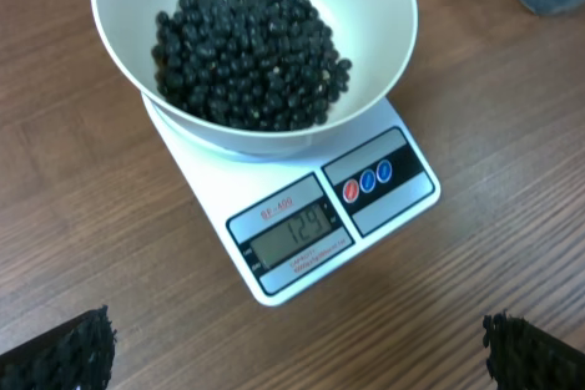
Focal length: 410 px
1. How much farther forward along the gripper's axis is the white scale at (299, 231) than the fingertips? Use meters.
0.155
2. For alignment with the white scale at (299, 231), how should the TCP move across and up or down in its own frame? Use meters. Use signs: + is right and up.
(-0.007, -0.067)
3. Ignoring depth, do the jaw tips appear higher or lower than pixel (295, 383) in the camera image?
higher
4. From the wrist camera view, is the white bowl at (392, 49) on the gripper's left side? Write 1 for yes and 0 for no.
0
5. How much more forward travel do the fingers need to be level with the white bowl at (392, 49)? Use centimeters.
17.3
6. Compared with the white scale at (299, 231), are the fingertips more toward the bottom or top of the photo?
bottom
